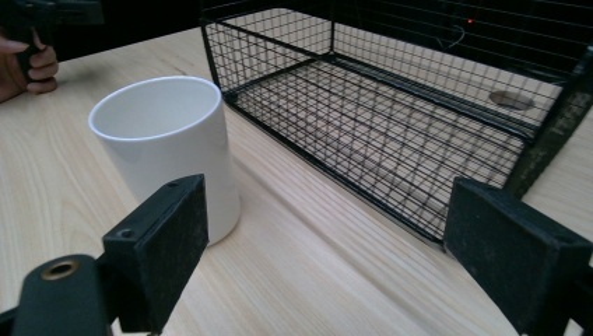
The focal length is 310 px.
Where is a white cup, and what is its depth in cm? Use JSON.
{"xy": [157, 123], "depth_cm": 21.0}
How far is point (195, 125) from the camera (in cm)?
15.5
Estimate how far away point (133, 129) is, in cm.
19.8
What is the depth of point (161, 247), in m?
0.067
